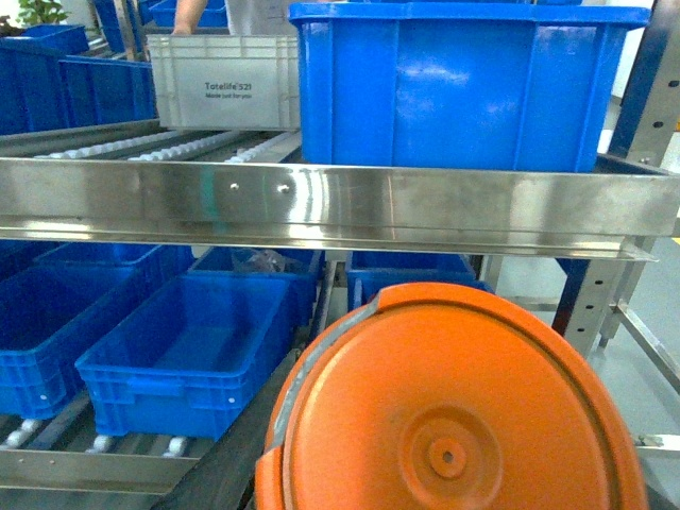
By my estimate, the orange cap at (447, 414) is 0.080m from the camera.
The picture puts the large blue crate at (456, 95) at a depth of 0.438m.
In the real scene, the orange cap at (447, 414) and the large blue crate at (456, 95) are separated by 0.423m, point to point.
Of the point at (323, 90) and the point at (73, 150), the one sitting further away is the point at (73, 150).
The point at (219, 74) appears at a camera distance of 1.058m.
The depth of the point at (359, 383) is 0.081m.
Seen from the camera, the point at (101, 272) lies at a depth of 1.182m.
Comparing how far the point at (166, 439) and the point at (238, 185) are from the camera, the nearer is the point at (238, 185).
